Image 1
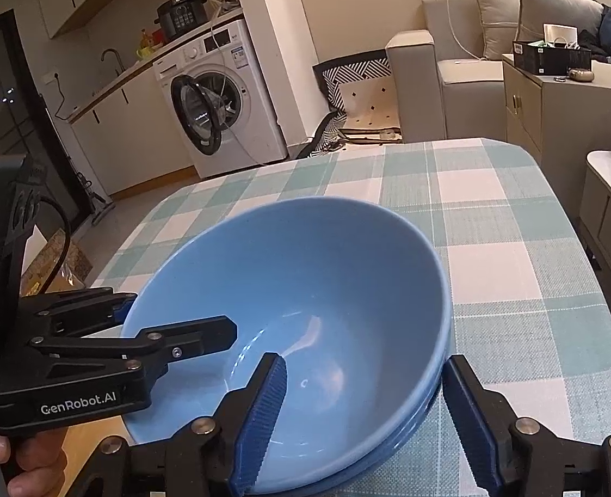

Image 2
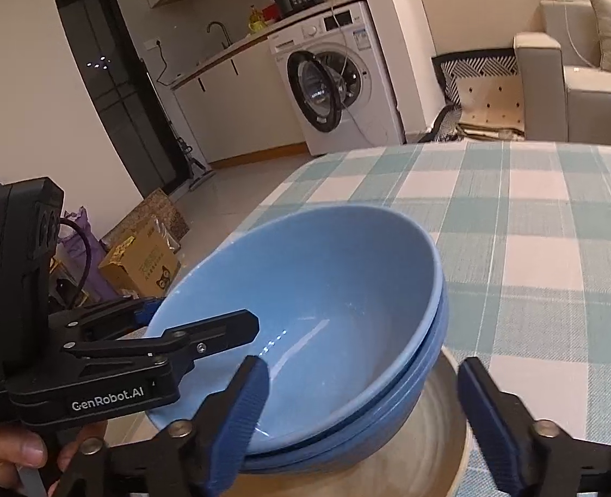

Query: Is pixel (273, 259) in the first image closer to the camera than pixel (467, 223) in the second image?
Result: Yes.
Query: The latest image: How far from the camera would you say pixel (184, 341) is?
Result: 15.1 cm.
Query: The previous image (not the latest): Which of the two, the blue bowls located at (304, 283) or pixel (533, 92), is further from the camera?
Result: Pixel (533, 92).
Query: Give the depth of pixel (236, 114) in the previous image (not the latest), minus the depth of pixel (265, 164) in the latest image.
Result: -69.2 cm.
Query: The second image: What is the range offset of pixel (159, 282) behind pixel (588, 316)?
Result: 124.7 cm.
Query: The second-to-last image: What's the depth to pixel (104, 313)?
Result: 17.9 cm.
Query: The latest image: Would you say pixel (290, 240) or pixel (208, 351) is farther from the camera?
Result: Pixel (290, 240).
